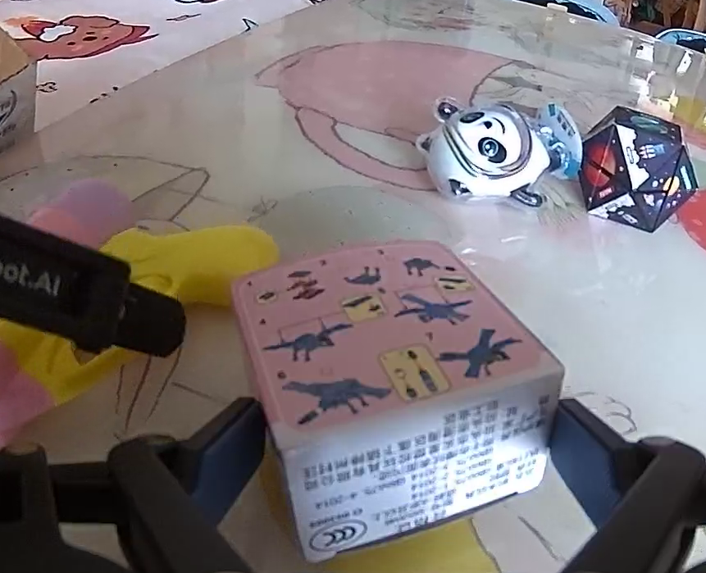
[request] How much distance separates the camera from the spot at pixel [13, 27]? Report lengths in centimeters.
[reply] 78.2 centimeters
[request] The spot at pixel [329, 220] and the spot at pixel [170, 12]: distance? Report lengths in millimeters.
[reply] 850 millimeters
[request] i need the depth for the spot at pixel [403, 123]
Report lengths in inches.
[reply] 14.6 inches
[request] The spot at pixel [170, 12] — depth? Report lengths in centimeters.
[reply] 93.5 centimeters
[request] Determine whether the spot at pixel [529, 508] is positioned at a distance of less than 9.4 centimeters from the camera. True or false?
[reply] False
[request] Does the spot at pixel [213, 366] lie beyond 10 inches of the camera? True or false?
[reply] False
